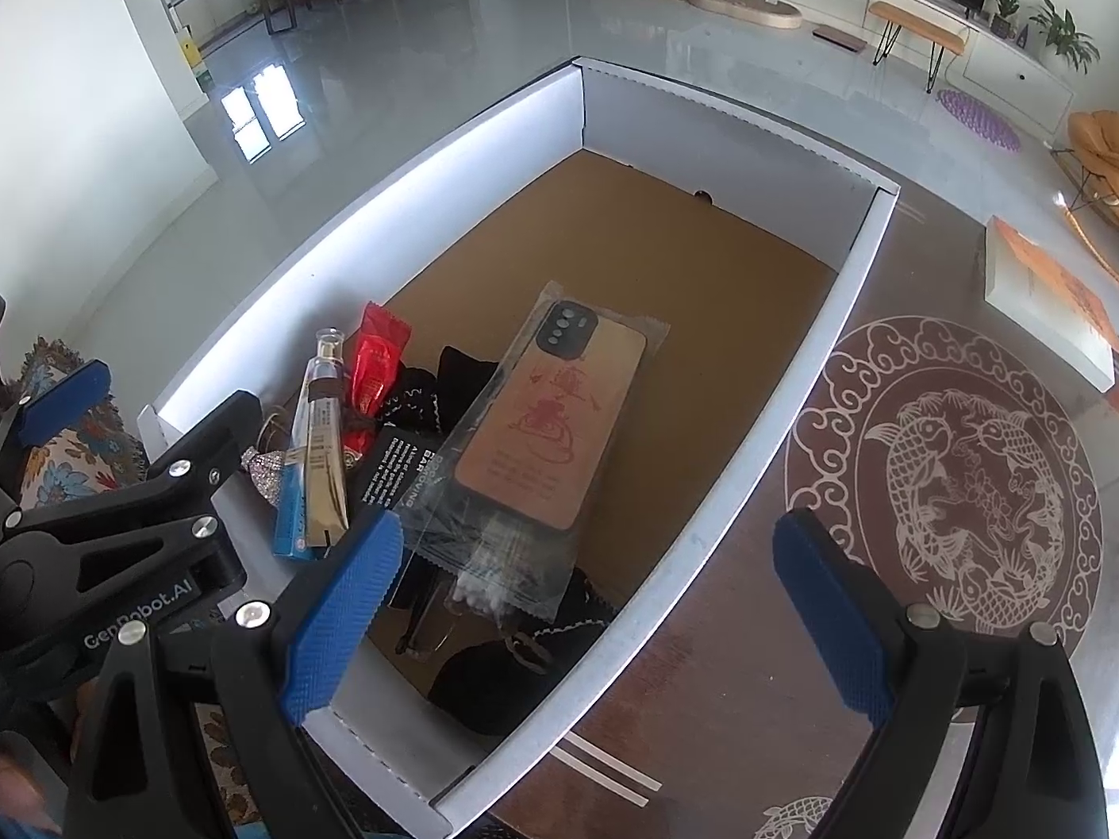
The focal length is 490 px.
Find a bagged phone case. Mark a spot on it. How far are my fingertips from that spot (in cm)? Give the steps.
Where the fingertips would meet: pixel (586, 511), depth ≈ 12.9 cm
Bagged phone case: pixel (497, 510), depth ≈ 26.3 cm
Ahead = object depth - fingertip depth = 26.3 - 12.9 = 13.4 cm
Right of the fingertips ≈ -4.8 cm
Down from the fingertips ≈ 3.8 cm
Straight-line distance = √(ahead² + right² + down²) = √(13.4² + (-4.8)² + 3.8²) = 14.7 cm
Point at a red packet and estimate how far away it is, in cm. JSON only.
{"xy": [383, 335], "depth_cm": 30.8}
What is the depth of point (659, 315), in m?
0.382
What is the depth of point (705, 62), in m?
1.782
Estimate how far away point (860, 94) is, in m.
1.649
